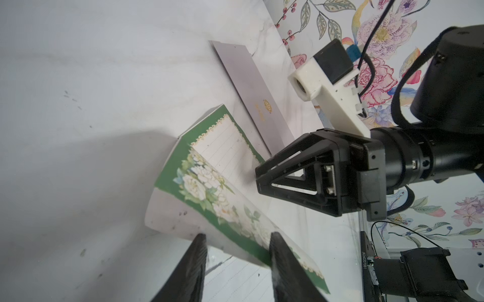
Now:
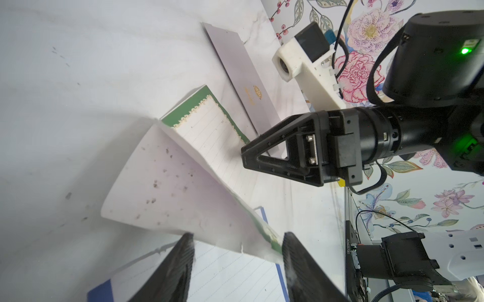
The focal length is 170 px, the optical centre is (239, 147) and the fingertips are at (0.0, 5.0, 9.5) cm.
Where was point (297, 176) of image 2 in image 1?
[314, 204]
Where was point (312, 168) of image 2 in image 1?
[330, 199]
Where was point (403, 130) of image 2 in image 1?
[435, 154]
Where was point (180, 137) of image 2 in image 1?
[199, 154]
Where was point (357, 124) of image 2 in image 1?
[383, 158]
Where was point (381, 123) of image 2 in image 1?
[408, 147]
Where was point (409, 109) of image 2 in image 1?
[443, 133]
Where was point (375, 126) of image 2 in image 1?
[402, 150]
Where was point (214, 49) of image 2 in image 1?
[223, 66]
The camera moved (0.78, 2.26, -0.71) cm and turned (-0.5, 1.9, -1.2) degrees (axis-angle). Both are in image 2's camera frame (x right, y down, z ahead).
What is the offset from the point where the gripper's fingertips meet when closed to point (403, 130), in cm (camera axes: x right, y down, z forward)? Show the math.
Match in image 1: (435, 154)
Lens distortion: small
Without the rotation = (435, 154) rotated by (0.5, -1.9, 1.2) degrees = (422, 156)
Shift in y = 156 - 130 = 26 px
Pixels from centre = 156 - 147 = 9 px
Depth = (focal length * move down - pixels from centre * move ahead) / shift = (170 * 2.26 - 9 * (-0.71)) / 26 = (384.2 - (-6.39)) / 26 = 390.59 / 26 = 15.0 cm
Right of the camera = (x - centre x) * depth / focal length = (403 - 239) * 15.0 / 170 = 14.5 cm
Down from the camera = (y - centre y) * depth / focal length = (130 - 147) * 15.0 / 170 = -1.5 cm
From the fingertips = (right, down, depth) - fingertips = (14.5, -1.5, 15.0) - (0.0, 5.0, 9.5) = (14.5, -6.5, 5.5) cm
Between the fingers? no
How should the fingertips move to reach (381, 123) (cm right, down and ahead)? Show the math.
Match in image 1: (408, 147)
Lens distortion: small
Without the rotation = (408, 147) rotated by (0.5, -1.9, 1.2) degrees = (397, 149)
Shift in y = 149 - 123 = 26 px
Pixels from centre = 149 - 147 = 2 px
Depth = (focal length * move down - pixels from centre * move ahead) / shift = (170 * 2.26 - 2 * (-0.71)) / 26 = (384.2 - (-1.42)) / 26 = 385.62 / 26 = 14.8 cm
Right of the camera ~ 12.4 cm
Down from the camera ~ -1.9 cm
From the fingertips = (right, down, depth) - fingertips = (12.4, -1.9, 14.8) - (0.0, 5.0, 9.5) = (12.4, -6.9, 5.3) cm
Between the fingers? no
